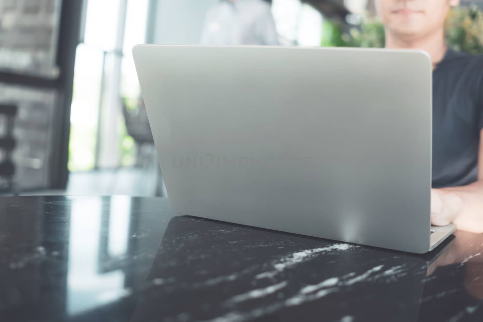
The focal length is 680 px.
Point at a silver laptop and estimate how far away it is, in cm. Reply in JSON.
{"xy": [297, 139], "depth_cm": 75.6}
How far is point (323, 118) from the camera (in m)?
0.737
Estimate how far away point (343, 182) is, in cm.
75.4
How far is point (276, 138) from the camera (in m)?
0.767
